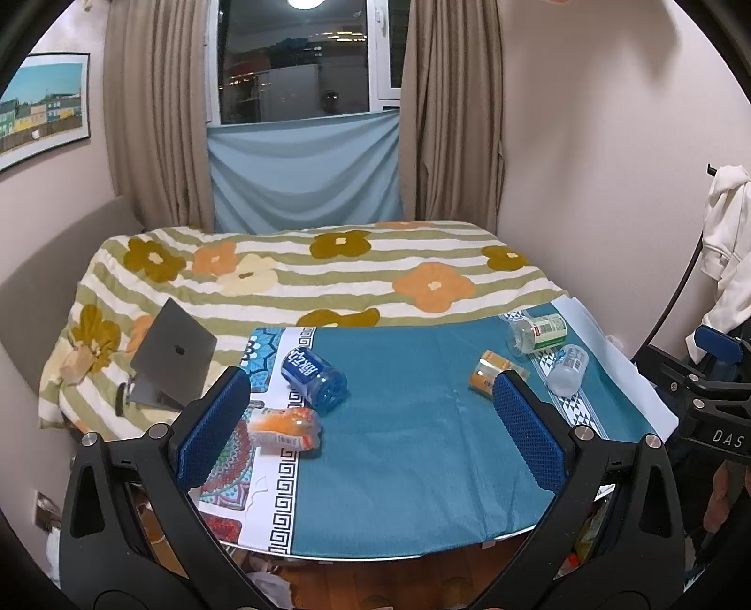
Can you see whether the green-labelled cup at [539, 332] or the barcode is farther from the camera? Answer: green-labelled cup
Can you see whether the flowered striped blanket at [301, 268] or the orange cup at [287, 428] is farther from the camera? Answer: flowered striped blanket
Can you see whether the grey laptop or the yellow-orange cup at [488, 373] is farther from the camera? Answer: grey laptop
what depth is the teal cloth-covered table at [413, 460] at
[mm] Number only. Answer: 316
